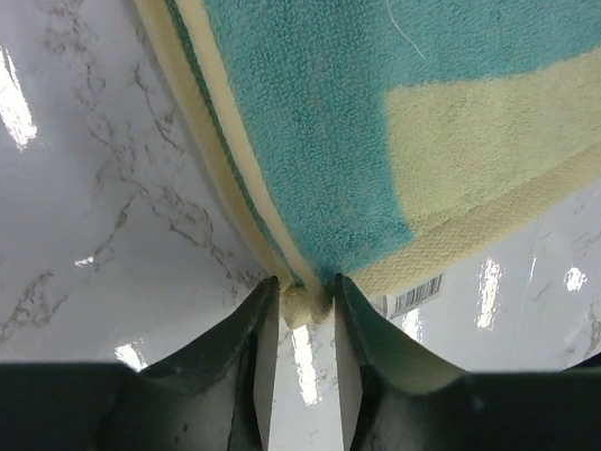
The surface at (483, 328) is at a depth of 0.214m.
The surface at (60, 215) lies at roughly 0.118m from the camera.
The distance of the surface at (324, 431) from the surface at (483, 328) is about 0.092m.
Measured from the camera, the surface at (236, 108) is 0.116m away.
Seen from the camera, the surface at (326, 157) lies at a depth of 0.130m.
Looking through the camera, the surface at (324, 431) is about 0.203m away.
